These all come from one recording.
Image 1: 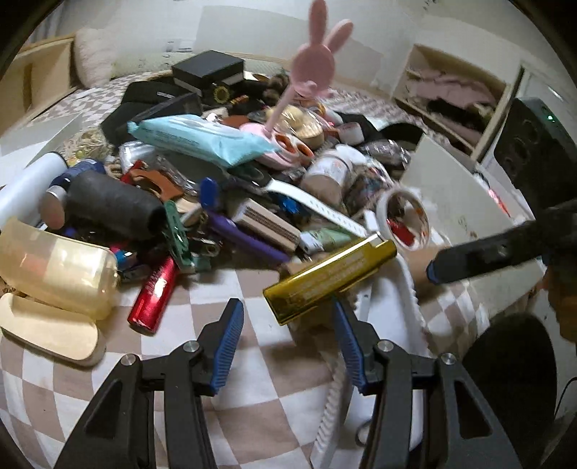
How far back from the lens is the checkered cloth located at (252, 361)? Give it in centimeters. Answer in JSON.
{"answer_cm": 12.4}
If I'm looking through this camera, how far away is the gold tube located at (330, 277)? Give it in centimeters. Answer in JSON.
{"answer_cm": 11.4}
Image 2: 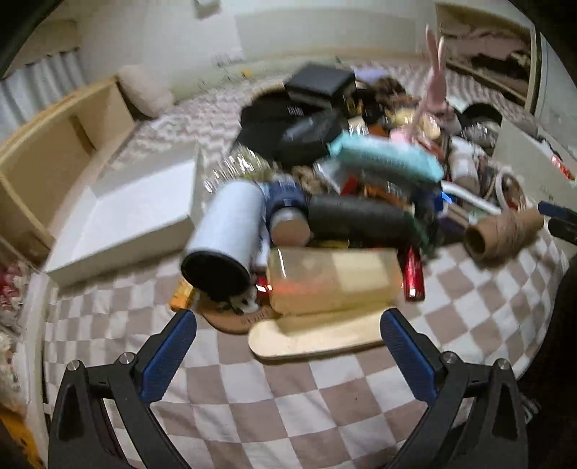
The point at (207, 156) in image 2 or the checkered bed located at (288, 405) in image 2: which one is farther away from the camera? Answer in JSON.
{"answer": "point at (207, 156) in image 2"}
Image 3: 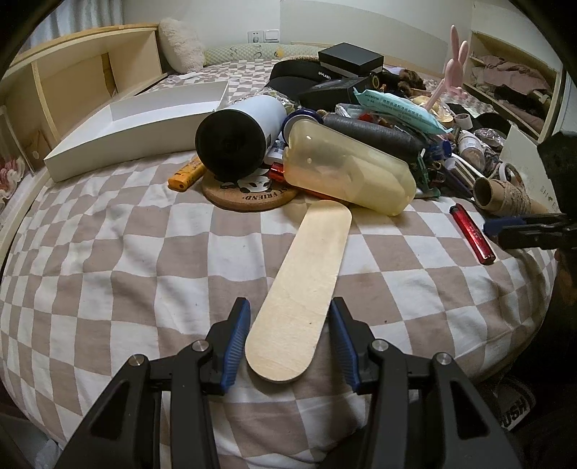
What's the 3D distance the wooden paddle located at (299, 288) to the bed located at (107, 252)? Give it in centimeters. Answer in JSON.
{"answer_cm": 15.2}
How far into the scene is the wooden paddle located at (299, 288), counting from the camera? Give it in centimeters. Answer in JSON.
{"answer_cm": 11.9}
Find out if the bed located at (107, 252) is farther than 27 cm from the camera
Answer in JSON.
{"answer": false}
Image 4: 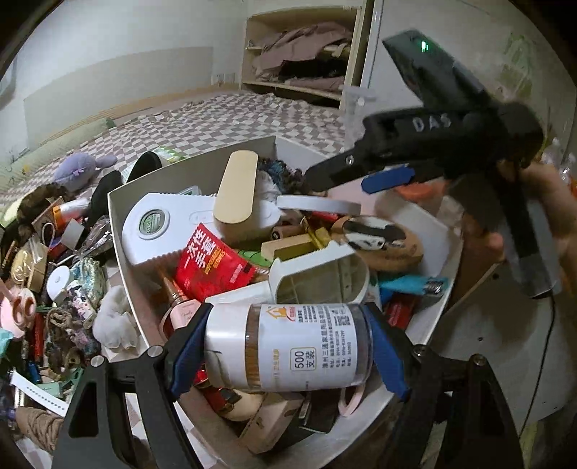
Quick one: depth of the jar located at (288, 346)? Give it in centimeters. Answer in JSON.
{"answer_cm": 9.2}
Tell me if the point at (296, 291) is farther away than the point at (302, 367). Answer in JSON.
{"answer": true}
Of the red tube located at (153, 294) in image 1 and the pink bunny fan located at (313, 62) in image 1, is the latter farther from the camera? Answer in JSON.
{"answer": true}
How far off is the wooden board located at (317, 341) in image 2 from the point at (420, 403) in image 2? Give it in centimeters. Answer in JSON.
{"answer_cm": 11.0}
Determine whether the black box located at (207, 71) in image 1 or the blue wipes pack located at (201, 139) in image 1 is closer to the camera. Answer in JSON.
{"answer": "blue wipes pack"}
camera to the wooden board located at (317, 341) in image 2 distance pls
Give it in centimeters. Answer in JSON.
{"answer_cm": 16.8}
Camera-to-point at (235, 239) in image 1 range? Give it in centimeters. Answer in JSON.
{"answer_cm": 16.5}
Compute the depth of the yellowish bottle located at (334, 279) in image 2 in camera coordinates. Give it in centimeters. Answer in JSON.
{"answer_cm": 16.7}
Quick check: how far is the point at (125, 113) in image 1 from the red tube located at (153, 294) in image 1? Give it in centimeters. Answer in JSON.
{"answer_cm": 32.5}
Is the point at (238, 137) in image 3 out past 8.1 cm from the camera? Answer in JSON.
{"answer": true}
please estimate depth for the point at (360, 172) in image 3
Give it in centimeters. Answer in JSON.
{"answer_cm": 15.7}
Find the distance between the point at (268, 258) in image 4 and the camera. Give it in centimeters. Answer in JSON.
{"answer_cm": 17.6}
